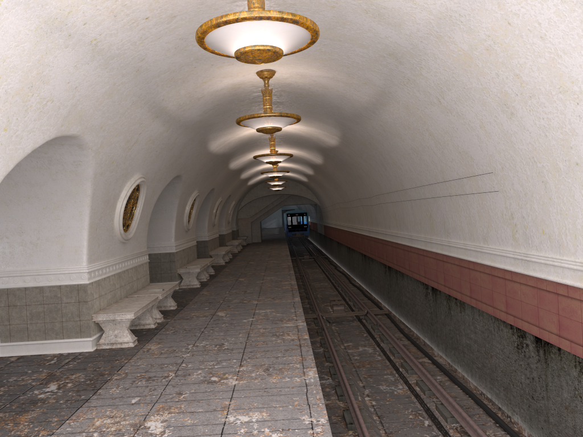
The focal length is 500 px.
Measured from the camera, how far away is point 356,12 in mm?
5231

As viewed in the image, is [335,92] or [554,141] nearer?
[554,141]

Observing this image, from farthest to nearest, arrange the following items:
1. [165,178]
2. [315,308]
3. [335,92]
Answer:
[315,308] > [165,178] > [335,92]

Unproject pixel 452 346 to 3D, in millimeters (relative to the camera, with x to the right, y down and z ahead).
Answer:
(2811, 2236, 8795)

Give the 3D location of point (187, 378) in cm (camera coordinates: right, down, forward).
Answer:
(-119, 183, 575)

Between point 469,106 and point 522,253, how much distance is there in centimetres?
179

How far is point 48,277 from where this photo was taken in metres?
7.23

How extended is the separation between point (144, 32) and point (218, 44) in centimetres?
148

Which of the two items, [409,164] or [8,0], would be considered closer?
[8,0]

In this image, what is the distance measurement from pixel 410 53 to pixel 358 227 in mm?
12611

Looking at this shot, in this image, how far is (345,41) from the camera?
6091mm

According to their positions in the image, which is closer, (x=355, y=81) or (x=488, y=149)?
(x=488, y=149)

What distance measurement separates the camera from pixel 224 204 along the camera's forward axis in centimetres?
2486

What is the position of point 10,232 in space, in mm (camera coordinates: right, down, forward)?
(-3999, 199, 7187)

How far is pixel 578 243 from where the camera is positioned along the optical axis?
4.69 meters

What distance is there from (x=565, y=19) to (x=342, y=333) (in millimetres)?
9650

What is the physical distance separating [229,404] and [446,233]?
16.5 ft

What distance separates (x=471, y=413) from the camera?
6.81 metres

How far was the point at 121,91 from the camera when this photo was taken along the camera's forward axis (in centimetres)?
599

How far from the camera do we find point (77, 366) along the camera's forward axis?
6.49m

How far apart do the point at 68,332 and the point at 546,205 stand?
6413mm

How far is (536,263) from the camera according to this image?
550 cm

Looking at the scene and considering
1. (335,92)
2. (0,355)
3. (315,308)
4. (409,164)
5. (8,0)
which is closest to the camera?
(8,0)
